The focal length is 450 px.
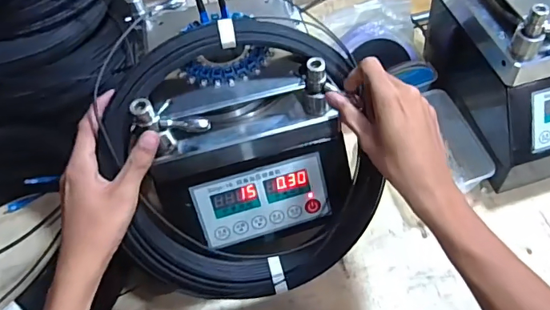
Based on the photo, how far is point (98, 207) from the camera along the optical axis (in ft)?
1.45

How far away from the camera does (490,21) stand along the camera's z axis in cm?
54.7

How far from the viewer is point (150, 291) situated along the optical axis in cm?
66.3

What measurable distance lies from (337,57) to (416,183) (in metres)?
0.16

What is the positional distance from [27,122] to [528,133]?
0.74 metres

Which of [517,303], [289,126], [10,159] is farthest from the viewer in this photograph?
[10,159]

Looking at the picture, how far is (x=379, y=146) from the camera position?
1.327 ft

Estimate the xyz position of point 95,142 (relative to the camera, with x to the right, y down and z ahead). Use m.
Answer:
(-0.171, -0.014, 0.465)

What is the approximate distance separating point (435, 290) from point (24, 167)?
642 mm

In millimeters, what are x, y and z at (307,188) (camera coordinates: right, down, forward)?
(41, 40, 547)

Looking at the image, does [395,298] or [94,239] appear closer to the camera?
[94,239]

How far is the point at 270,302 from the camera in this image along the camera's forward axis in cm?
62.6

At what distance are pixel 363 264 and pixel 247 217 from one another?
199mm

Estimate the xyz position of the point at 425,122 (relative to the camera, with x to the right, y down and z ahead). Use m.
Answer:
(0.140, -0.030, 0.399)

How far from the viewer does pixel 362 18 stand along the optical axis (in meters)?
0.72

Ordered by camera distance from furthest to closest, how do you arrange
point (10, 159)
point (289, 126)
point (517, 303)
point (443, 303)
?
point (10, 159) → point (443, 303) → point (289, 126) → point (517, 303)

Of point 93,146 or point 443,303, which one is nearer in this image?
point 93,146

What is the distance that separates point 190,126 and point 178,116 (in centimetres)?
1.7

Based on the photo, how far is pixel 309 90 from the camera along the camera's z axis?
47.7 centimetres

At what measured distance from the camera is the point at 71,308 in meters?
0.41

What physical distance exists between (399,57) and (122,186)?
494 millimetres

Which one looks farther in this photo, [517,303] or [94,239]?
[94,239]

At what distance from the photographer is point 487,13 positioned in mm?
550
